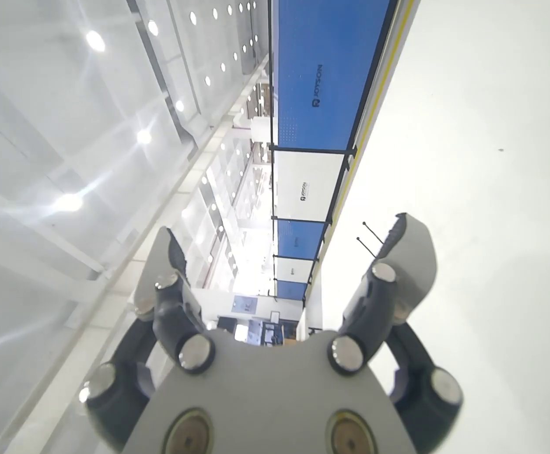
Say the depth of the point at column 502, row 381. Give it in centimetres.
14.3 cm
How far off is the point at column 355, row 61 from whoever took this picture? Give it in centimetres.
175.5 cm
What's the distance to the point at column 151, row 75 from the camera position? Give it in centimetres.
305.2 cm
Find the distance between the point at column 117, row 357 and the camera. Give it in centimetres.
7.2 cm
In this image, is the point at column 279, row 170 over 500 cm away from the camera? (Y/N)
N
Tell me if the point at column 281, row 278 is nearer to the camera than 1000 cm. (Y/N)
Y
